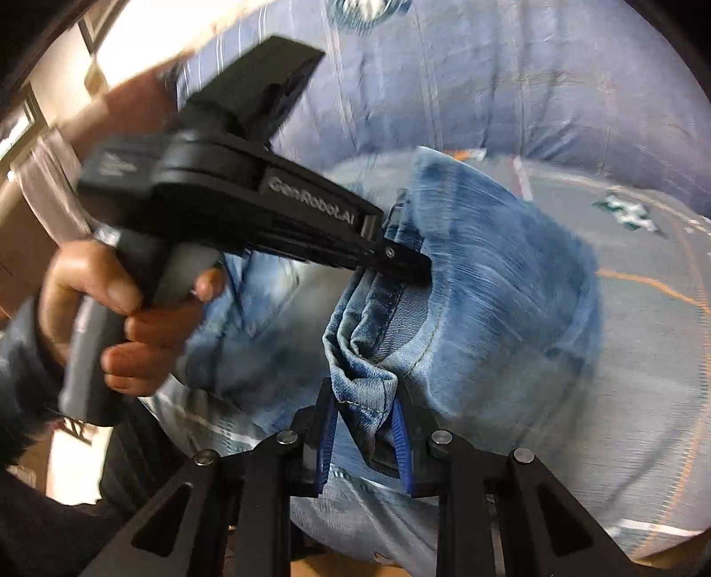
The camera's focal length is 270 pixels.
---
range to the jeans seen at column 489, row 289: 11.9cm
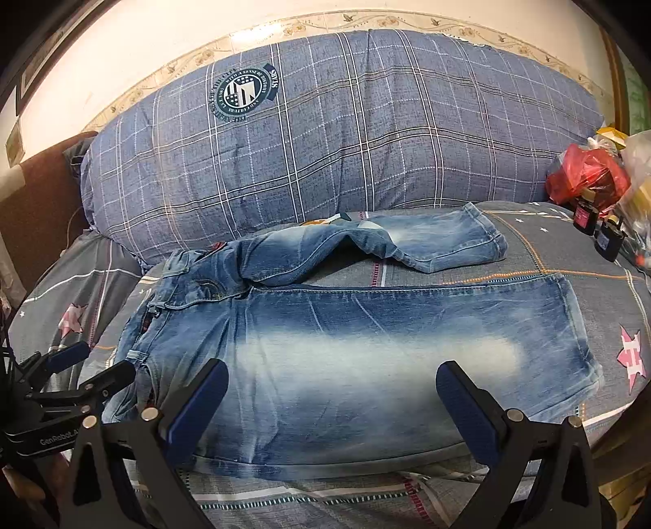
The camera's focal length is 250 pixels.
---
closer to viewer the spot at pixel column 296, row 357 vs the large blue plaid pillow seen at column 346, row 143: the spot at pixel column 296, row 357
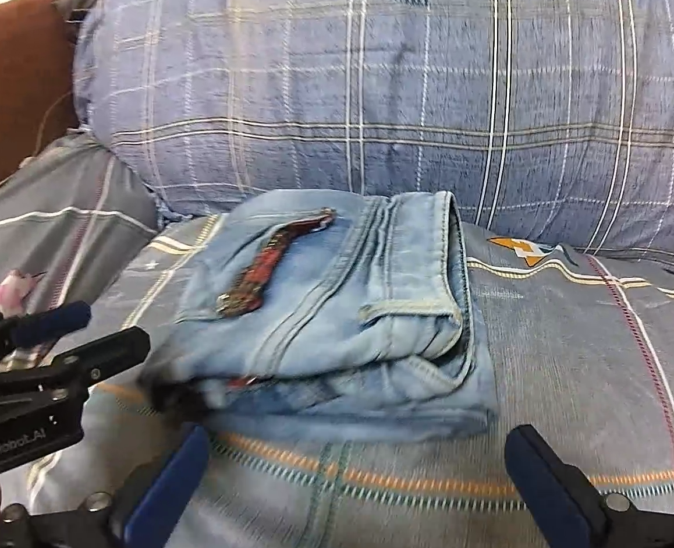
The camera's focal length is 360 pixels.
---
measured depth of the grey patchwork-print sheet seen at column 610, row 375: 18.2cm
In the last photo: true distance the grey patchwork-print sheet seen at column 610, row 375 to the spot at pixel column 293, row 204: 27.4cm
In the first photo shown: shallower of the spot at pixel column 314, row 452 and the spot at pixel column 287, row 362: the spot at pixel column 314, row 452
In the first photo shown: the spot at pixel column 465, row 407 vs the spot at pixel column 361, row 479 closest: the spot at pixel column 465, row 407
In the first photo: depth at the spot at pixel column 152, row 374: 9.6cm
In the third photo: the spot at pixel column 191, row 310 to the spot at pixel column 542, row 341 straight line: 24.0cm
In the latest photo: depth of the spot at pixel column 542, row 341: 21.7cm
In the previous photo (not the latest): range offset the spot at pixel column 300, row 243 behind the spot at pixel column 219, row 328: 5.4cm
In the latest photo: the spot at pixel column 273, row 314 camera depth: 19.7cm
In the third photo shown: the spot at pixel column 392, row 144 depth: 35.8cm
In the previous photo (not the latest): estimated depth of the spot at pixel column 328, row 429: 17.7cm
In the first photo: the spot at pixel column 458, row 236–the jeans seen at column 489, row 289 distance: 3.1cm
